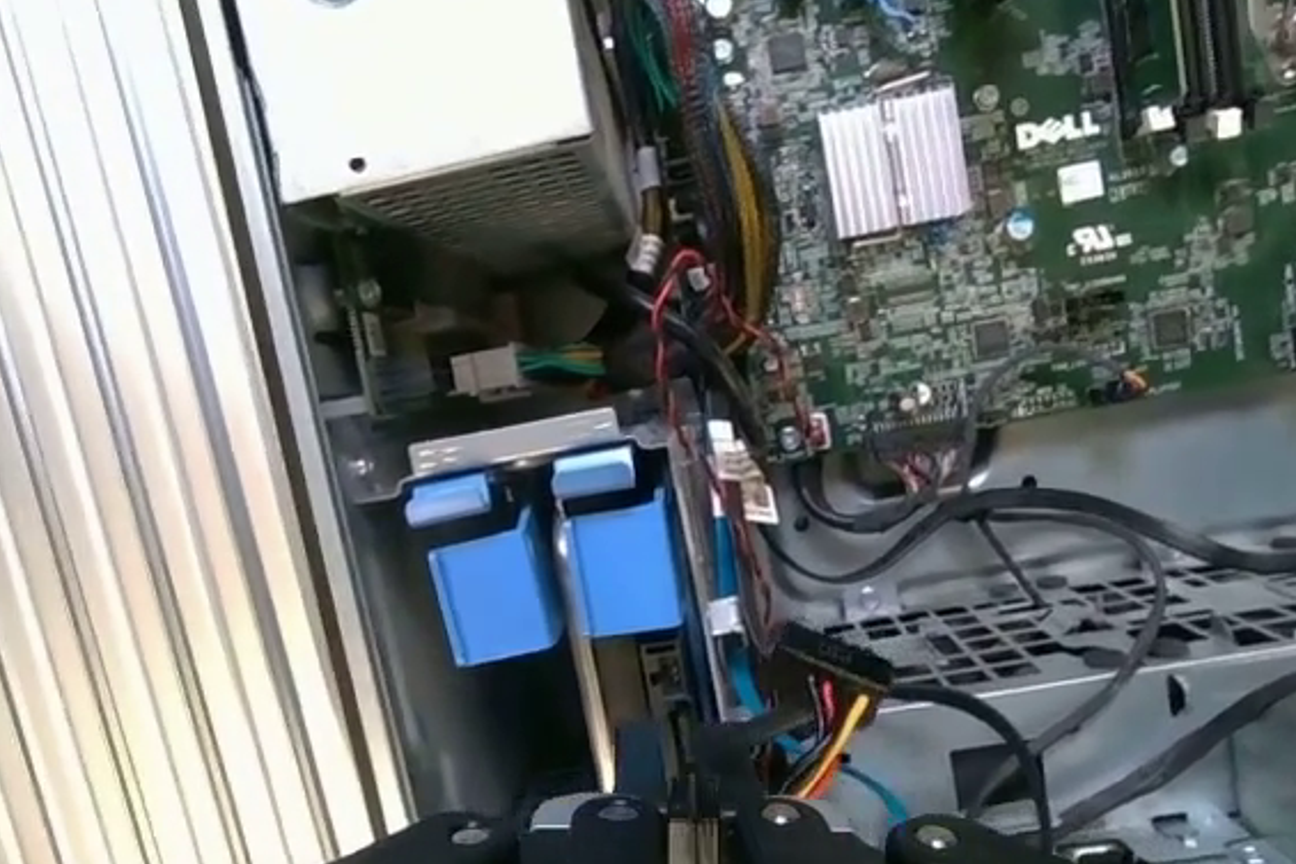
* **the silver heatsink at <895, 150> width:** 4.3 cm
* **lens-to-silver heatsink at <895, 150> distance:** 29.6 cm
